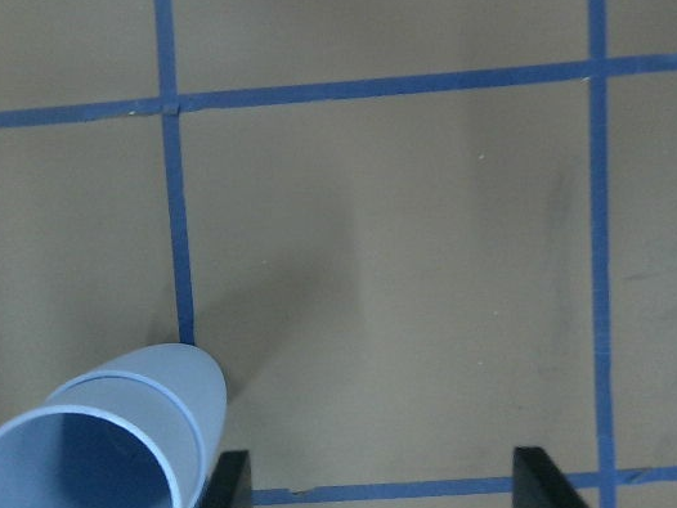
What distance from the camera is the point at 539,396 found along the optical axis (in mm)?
353

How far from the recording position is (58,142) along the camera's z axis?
1.145 feet

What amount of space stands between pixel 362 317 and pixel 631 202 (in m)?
0.167

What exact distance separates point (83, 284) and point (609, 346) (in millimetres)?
313

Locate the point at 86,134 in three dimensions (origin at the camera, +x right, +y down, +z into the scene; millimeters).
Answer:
(-146, -70, 348)

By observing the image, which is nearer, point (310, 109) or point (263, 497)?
point (310, 109)

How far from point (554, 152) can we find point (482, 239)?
0.063 meters

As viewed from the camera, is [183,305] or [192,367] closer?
[192,367]

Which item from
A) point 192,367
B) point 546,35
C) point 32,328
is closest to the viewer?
point 192,367

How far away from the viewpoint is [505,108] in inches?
13.35

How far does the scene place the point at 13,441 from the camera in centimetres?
24.0

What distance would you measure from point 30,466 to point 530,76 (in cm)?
31.7

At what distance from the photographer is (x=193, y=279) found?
0.354 m

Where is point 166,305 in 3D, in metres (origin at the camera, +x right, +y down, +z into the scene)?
(-0.102, 0.031, 0.356)

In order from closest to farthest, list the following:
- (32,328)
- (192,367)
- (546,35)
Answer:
(192,367) < (546,35) < (32,328)

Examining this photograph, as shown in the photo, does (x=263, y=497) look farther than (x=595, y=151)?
Yes

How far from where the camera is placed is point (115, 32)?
1.122 ft

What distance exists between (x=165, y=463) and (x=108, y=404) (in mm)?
31

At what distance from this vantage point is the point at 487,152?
0.342 metres

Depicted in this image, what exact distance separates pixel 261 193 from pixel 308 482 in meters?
0.177

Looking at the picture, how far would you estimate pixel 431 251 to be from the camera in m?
0.348

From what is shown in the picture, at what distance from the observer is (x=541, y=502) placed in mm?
129

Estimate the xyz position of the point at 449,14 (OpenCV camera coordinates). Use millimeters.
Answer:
(62, -134, 335)
